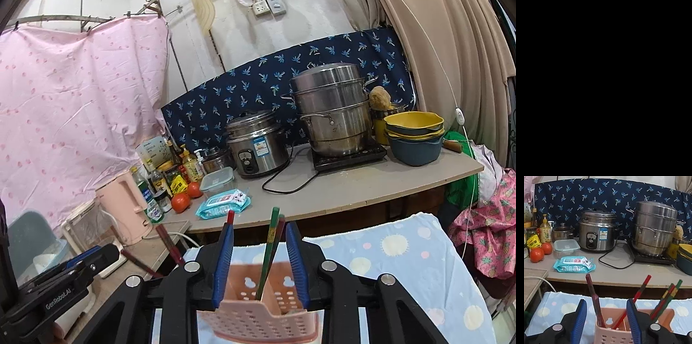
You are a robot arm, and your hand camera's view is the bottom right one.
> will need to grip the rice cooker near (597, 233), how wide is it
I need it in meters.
Approximately 0.23 meters
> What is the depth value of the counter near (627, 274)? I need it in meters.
Approximately 0.65 meters
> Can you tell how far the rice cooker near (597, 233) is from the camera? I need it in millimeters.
Approximately 779 millimeters
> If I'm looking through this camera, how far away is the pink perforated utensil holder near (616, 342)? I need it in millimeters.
Approximately 239 millimeters
